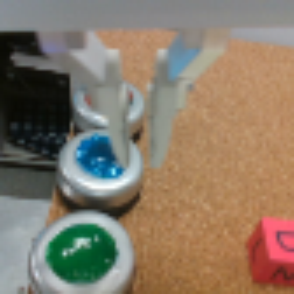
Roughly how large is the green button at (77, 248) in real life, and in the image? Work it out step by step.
Physical size ≈ 3.7 cm
Edge pixels: (61, 232), (103, 274)
Size in pixels = √((103 − 61)² + (274 − 232)²) = 59 px
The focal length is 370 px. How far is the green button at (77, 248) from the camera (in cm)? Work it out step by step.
Distance from the camera = focal length × physical size / size in pixels = 370 × 3.7 / 59 = 23.2 cm
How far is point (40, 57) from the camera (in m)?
1.514
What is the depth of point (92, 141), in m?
0.292
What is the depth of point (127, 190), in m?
0.280
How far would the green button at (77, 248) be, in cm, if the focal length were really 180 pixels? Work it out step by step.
Distance from the camera = focal length × physical size / size in pixels = 180 × 3.7 / 59 = 11.3 cm
